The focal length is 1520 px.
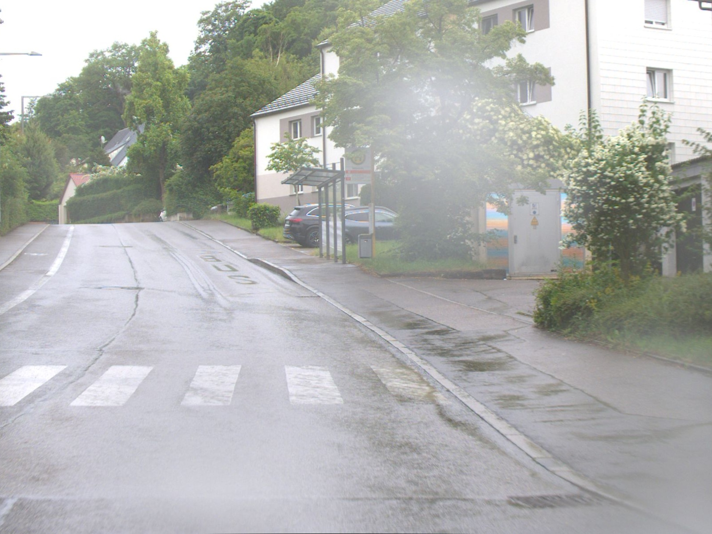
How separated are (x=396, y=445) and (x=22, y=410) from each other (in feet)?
12.7

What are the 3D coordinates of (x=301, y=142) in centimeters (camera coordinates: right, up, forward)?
(-280, 645, 7920)

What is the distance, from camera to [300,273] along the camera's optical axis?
40566 millimetres

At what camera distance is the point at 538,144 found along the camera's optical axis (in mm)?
46737

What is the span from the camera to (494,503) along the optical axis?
8.93 m

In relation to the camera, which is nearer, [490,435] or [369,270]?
[490,435]

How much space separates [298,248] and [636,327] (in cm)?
3598

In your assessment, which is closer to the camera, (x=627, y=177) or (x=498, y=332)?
(x=627, y=177)

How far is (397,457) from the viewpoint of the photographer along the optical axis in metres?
10.6

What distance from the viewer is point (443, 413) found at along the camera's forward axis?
13099 millimetres

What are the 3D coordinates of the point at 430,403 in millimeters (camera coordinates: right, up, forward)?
(684, -1235, 13928)

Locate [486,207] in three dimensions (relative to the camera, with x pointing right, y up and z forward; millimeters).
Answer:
(3696, 1683, 43333)

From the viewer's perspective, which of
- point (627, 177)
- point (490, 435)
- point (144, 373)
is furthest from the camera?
point (627, 177)

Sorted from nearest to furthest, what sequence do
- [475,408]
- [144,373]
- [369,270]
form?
[475,408] → [144,373] → [369,270]

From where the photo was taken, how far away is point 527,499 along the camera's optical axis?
29.6ft

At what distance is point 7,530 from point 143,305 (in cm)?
2064

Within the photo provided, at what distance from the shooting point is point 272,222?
7045 centimetres

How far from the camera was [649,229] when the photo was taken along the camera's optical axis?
776 inches

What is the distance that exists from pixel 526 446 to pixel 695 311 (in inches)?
257

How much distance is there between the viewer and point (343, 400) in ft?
46.6

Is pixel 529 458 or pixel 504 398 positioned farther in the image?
pixel 504 398

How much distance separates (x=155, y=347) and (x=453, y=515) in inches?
456

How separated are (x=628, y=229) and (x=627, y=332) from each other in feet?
4.92
